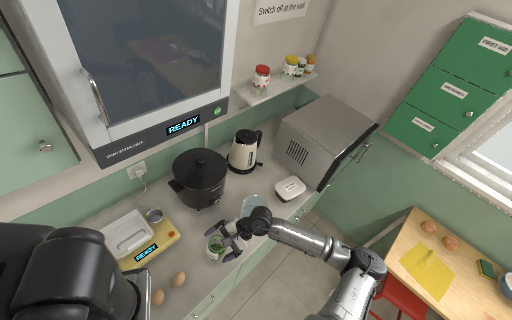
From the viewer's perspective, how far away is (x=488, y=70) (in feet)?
3.14

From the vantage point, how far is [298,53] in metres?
1.46

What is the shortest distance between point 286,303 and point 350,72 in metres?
1.66

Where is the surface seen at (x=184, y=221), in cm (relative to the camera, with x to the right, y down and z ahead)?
(-33.5, 28.8, 110.3)

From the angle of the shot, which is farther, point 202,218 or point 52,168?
point 202,218

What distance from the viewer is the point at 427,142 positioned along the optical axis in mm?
1232

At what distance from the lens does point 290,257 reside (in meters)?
1.96

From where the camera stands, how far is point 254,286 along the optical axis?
176.3cm

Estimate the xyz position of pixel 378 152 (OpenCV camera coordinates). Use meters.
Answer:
(0.827, -0.051, 1.588)

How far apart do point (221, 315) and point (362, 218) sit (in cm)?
130.4

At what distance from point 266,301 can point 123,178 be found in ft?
4.38

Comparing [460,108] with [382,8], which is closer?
[460,108]

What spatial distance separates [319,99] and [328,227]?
1280mm

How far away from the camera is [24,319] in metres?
0.12

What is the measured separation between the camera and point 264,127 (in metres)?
1.66

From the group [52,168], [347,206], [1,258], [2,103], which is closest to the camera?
[1,258]

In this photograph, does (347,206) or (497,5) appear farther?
(347,206)

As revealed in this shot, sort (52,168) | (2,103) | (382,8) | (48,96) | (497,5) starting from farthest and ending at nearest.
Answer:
(382,8) > (497,5) > (48,96) > (52,168) > (2,103)

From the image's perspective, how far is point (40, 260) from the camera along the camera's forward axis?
5.14 inches

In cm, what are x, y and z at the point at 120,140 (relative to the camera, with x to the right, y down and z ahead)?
(-31.7, -4.6, 55.1)

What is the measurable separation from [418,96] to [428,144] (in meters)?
0.26

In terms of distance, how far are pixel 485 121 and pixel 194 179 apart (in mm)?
1445

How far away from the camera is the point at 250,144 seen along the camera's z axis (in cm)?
121.1
